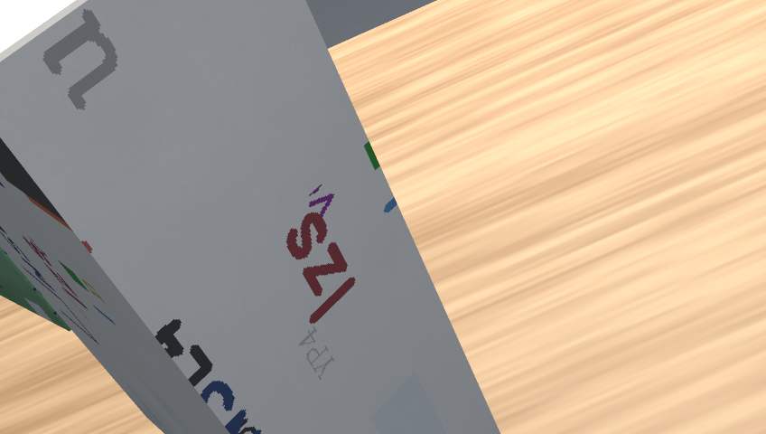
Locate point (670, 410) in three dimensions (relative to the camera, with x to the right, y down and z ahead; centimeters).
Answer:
(8.9, 6.0, 28.7)

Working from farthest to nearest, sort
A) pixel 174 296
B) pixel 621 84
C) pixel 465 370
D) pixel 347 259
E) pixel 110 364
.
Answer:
pixel 621 84 → pixel 110 364 → pixel 465 370 → pixel 347 259 → pixel 174 296

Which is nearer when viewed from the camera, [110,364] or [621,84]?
[110,364]

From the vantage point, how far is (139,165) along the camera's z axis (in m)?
0.162

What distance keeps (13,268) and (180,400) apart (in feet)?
0.666

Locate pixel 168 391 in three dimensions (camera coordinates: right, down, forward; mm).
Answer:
(-53, 43, 228)

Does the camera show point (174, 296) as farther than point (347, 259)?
No

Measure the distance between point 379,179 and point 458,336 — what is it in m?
0.148

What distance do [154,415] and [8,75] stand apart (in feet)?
0.662

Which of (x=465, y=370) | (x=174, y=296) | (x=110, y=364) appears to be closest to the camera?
(x=174, y=296)

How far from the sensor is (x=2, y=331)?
437 millimetres

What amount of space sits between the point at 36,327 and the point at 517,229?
0.227 metres

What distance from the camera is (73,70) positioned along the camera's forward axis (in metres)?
0.149

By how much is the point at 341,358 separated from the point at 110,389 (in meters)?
0.202

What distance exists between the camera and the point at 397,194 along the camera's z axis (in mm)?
410

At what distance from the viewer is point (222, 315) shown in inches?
7.27

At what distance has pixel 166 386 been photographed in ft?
0.734

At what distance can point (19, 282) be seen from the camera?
0.407 meters

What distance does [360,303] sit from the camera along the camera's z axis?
0.691ft

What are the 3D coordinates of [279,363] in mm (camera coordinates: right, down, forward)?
(-22, 31, 199)

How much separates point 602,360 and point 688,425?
0.037m

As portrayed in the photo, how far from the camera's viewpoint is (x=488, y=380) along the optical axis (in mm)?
320

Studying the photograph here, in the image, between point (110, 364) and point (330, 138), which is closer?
point (330, 138)
